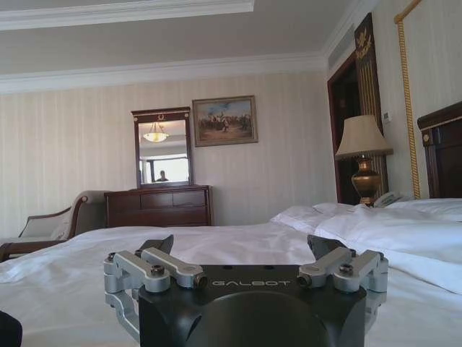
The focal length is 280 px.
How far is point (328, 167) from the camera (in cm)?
352.3
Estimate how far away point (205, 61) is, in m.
3.585
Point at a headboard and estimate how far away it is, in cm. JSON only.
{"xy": [440, 126], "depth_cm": 164.4}
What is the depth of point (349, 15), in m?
2.736
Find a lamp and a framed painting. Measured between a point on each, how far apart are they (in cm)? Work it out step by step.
Lamp: at (363, 140), depth ≈ 215.6 cm
Framed painting: at (225, 121), depth ≈ 357.2 cm
Gap across the image ≈ 114.5 cm
Depth gap = 357.2 - 215.6 = 141.6 cm
Total distance = √(gap across the image² + depth gap²) = √(114.5² + 141.6²) = 182.1 cm
